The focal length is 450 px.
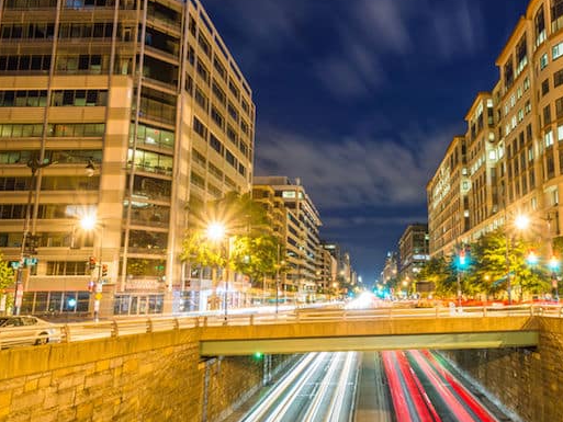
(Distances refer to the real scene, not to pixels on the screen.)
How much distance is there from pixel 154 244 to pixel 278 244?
19218mm

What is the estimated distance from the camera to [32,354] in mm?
12736

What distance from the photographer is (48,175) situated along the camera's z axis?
55814mm

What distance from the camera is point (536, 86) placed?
6174 cm

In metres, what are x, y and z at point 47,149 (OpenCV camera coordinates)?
(-25.55, -6.88, 55.74)

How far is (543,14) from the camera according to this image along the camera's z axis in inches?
2370

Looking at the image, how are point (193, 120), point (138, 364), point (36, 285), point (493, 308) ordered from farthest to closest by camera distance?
point (193, 120) → point (36, 285) → point (493, 308) → point (138, 364)

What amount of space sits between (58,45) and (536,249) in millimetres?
57569

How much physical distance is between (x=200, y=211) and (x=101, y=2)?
27790 millimetres

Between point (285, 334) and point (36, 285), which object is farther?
point (36, 285)

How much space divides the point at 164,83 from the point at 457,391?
157 ft

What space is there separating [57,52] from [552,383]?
60748 mm

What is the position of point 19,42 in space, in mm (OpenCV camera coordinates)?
(-30026, -19861, 58917)

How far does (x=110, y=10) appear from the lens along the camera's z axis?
5811 centimetres

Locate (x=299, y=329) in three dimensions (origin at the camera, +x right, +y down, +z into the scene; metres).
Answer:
(1.07, 6.17, 23.45)

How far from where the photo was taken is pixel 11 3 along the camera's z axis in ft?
198

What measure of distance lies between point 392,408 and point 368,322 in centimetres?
1079

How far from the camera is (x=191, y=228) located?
6054 centimetres

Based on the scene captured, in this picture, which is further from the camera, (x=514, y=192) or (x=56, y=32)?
(x=514, y=192)

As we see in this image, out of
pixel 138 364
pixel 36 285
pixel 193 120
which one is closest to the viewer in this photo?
pixel 138 364

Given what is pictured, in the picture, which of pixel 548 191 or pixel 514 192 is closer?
pixel 548 191

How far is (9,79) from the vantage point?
58160 millimetres

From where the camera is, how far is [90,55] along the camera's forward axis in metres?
57.7
